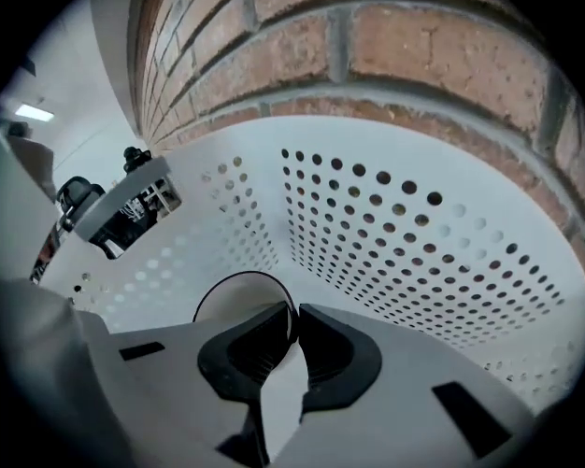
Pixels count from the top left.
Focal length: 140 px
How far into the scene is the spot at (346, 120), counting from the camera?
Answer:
It's roughly 0.068 metres from the lens.
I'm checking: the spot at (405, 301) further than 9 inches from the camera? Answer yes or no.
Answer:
no
